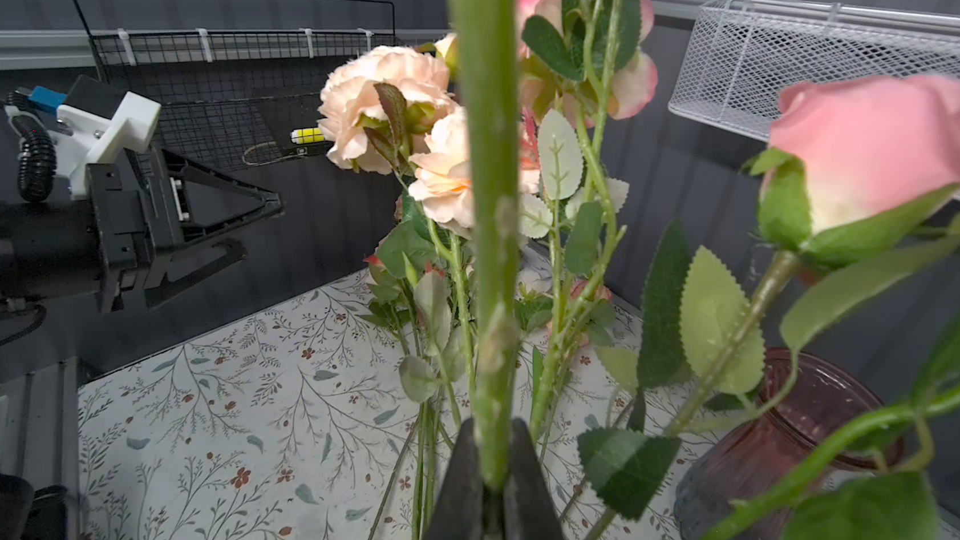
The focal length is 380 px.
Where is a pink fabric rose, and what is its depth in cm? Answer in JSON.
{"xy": [878, 134], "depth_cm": 11.0}
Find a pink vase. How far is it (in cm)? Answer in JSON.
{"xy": [768, 446], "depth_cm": 31.3}
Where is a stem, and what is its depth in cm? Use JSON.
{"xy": [403, 452], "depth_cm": 45.0}
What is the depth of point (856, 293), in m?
0.119
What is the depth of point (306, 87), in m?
0.578
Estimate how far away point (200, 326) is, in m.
0.626
